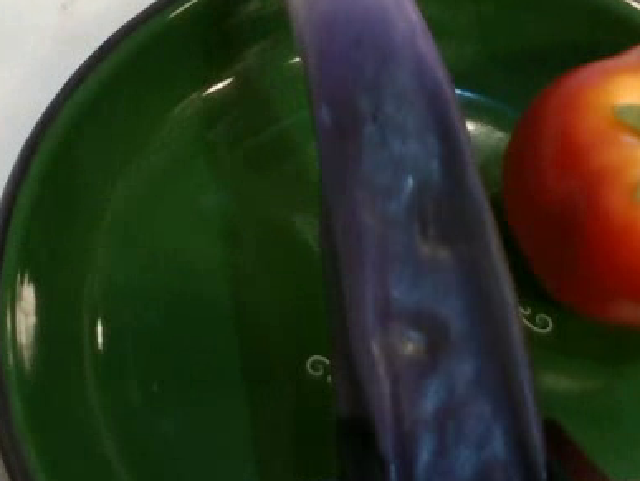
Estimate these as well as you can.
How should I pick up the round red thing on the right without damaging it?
Gently, with a light grip

I'd like to know which is nearer the camera: the aubergine seen at x=409, y=268 or the green plate seen at x=70, y=402.
The aubergine

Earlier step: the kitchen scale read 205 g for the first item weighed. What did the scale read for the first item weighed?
205 g

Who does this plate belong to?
I can't tell from the photo who owns the plate.

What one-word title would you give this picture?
Vegetables

Give me the range from the camera to the spot at pixel x=210, y=66. Report lengths in cm.
Roughly 28.6 cm

Camera-to-spot at pixel x=556, y=23 range, in cm?
Roughly 30.1 cm

Tell me how far into the scene the spot at pixel x=487, y=338 sits, measured from the camera. Report lengths in cm.
Roughly 17.0 cm

